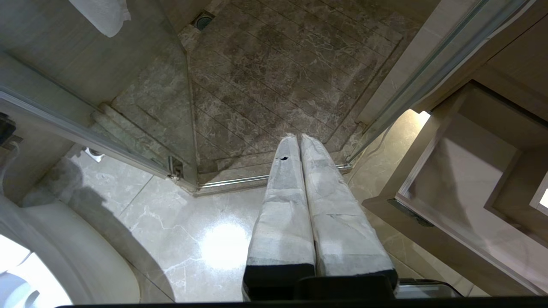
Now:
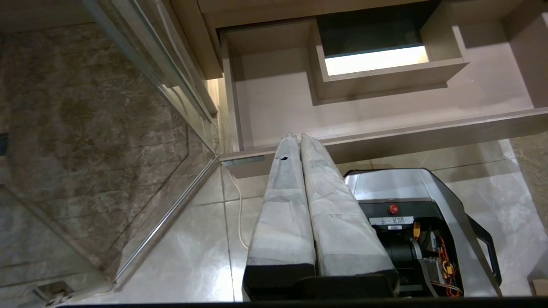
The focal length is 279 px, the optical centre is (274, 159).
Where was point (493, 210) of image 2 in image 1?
out of view
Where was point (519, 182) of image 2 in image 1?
out of view
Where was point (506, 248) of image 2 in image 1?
out of view
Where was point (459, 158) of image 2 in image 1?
out of view
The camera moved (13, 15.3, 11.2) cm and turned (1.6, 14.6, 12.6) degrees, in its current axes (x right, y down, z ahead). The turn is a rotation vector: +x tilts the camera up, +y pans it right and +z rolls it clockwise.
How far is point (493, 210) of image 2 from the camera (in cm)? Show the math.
Match in image 1: out of view, so can't triangulate
Depth by eye: about 105.2 cm
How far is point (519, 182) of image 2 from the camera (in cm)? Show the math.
Match in image 1: out of view, so can't triangulate
Depth by eye: about 105.2 cm
